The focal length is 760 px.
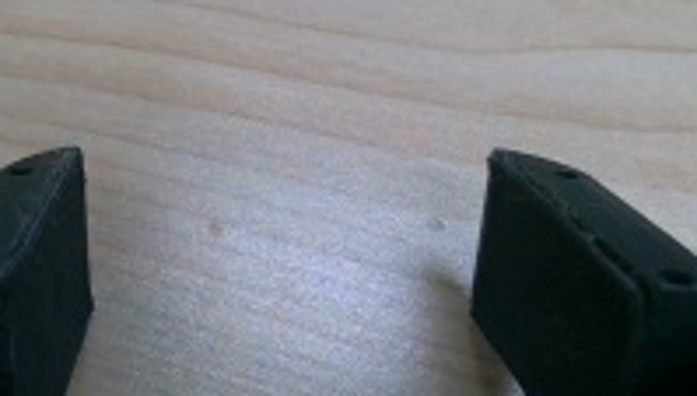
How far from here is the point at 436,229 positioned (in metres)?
0.12

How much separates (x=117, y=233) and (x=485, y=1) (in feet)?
0.26

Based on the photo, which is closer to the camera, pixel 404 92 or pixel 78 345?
pixel 78 345

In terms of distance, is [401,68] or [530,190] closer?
[530,190]

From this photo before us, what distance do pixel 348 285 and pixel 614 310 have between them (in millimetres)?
47

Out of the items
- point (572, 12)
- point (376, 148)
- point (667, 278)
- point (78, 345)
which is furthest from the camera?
point (572, 12)

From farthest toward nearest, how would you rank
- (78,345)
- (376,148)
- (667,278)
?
(376,148), (78,345), (667,278)

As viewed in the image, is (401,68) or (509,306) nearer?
(509,306)

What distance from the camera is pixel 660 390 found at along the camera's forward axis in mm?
75

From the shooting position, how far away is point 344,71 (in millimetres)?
133

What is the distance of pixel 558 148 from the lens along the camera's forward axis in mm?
132

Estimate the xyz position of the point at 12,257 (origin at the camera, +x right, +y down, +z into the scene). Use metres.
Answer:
(-0.031, 0.005, 0.066)

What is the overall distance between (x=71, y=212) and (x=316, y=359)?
1.65 inches

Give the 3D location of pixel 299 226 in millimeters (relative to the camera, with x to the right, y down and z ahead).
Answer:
(-8, 4, 118)

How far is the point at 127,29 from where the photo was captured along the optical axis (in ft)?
0.43

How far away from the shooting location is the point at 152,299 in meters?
0.11

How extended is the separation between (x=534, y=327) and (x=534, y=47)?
69mm

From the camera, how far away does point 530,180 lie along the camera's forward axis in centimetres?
9.1

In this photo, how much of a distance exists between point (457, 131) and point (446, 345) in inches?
1.45

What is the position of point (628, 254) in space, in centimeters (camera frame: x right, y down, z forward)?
(2.5, 0.5, 7.6)

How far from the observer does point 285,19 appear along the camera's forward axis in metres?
0.14

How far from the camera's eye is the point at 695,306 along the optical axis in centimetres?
7.2
